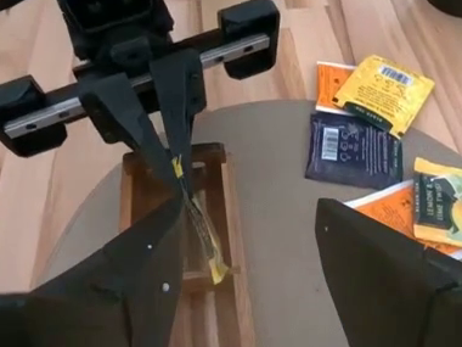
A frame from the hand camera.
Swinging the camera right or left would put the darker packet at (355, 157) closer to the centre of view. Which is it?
Right

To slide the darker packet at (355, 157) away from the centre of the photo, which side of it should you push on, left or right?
Left

